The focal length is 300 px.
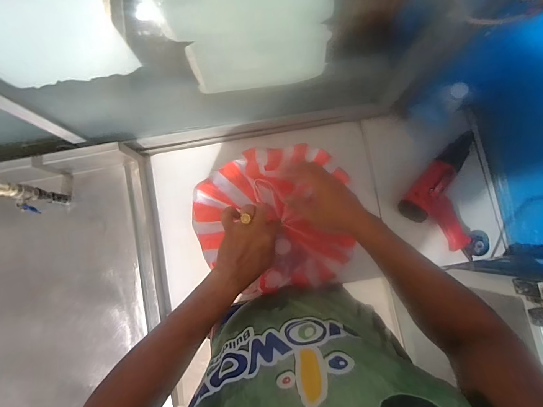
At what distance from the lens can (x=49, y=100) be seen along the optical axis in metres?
0.551

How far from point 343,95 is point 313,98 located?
0.077 metres

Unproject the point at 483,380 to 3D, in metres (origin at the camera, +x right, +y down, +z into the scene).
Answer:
(0.252, 0.210, 0.357)

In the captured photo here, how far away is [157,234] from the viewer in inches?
29.92

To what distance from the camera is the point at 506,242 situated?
2.454ft

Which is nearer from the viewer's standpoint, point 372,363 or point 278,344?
point 372,363

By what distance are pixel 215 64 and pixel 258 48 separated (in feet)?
0.252

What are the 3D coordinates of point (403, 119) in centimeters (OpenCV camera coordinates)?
(32.4, -20.6, 74.0)

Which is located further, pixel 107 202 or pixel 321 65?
pixel 107 202

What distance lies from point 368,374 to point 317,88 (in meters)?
0.678

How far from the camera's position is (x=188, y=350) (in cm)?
42.4

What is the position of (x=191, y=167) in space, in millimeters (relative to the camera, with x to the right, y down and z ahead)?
(-265, -119, 995)

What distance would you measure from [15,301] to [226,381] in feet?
2.129

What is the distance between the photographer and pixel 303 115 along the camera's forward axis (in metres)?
0.807

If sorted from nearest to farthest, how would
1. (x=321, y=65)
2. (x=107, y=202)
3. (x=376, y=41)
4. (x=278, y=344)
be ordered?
1. (x=278, y=344)
2. (x=321, y=65)
3. (x=107, y=202)
4. (x=376, y=41)

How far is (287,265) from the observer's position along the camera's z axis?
56.4cm

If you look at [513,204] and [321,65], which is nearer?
[321,65]

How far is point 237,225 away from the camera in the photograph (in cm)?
47.8

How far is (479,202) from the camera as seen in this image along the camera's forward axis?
2.595ft

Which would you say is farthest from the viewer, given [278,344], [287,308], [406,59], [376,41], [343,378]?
[376,41]

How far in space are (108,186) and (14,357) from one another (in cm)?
45.3

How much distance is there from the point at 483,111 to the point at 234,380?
0.827 metres

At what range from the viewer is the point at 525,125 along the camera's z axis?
65.0 centimetres
